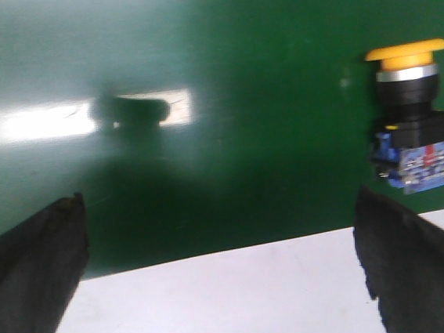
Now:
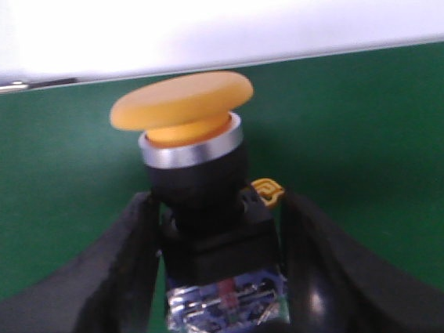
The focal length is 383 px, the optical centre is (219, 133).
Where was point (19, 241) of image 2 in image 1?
out of view
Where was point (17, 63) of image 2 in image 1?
out of view
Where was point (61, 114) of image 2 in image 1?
out of view
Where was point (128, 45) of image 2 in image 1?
out of view
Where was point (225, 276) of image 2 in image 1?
moved
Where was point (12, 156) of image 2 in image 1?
out of view
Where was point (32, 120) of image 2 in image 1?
out of view
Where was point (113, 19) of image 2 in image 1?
out of view
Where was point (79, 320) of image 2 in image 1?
on the gripper
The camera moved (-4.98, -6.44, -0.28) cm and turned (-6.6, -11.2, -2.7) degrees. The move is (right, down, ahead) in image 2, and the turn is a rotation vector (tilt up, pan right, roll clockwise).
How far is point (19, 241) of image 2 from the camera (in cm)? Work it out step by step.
In image 1: out of view, so can't triangulate
Depth ≈ 21.1 cm
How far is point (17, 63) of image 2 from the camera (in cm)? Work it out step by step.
In image 1: out of view, so can't triangulate
Depth ≈ 25.6 cm
